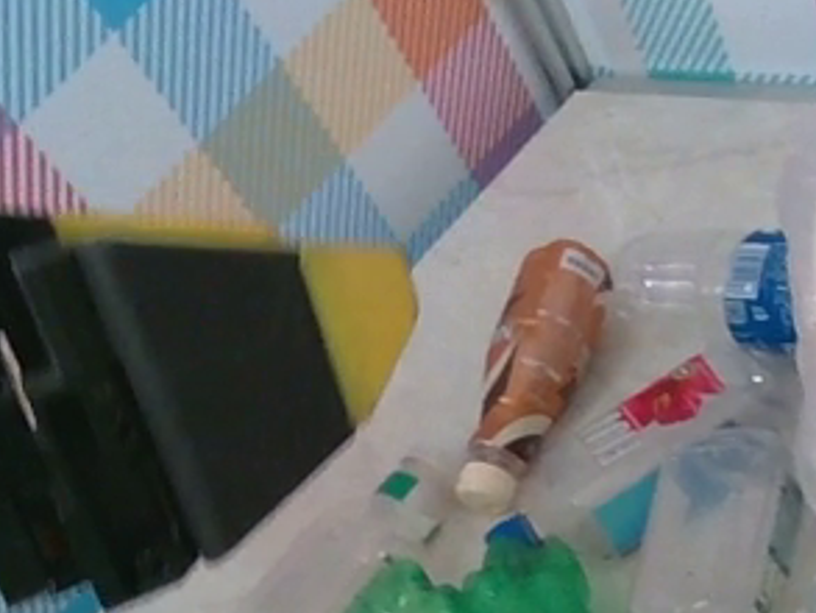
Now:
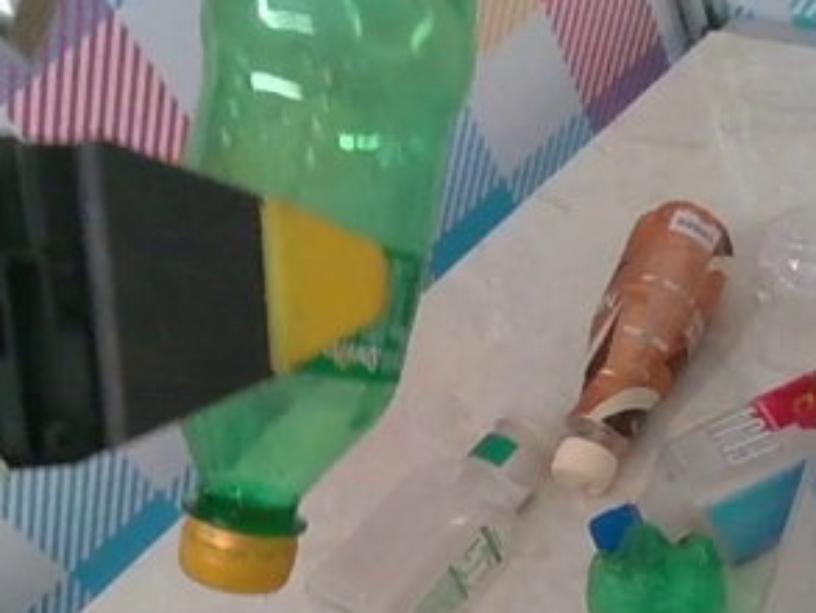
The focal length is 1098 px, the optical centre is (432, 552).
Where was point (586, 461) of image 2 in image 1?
[485, 481]
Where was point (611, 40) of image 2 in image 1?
[487, 108]
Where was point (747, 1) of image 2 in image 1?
[606, 61]
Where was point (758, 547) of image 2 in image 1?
[640, 539]
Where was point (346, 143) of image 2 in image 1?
moved
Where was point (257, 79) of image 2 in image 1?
moved
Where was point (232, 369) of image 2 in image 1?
moved
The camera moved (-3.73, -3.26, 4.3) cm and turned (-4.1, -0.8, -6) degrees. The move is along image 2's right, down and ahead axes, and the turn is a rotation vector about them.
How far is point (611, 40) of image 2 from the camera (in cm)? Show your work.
Same point in image 1: (487, 108)
Lens distortion: small
With the camera's turn undone = (487, 108) rotated by (4.1, 0.8, 6) degrees = (556, 23)
Disparity in x = 556 - 611 = -55 px
Pixels from centre = 556 - 432 = 124 px
Depth = (focal length * move right - pixels from centre * move ahead) / disparity = (1098 * (-3.73) - 124 * 4.3) / (-55) = (-4095.54 - 533.2) / (-55) = -4628.74 / (-55) = 84.2 cm
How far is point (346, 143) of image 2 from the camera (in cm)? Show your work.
Same point in image 1: it moved, so can't triangulate
Estimated depth ≈ 24.2 cm
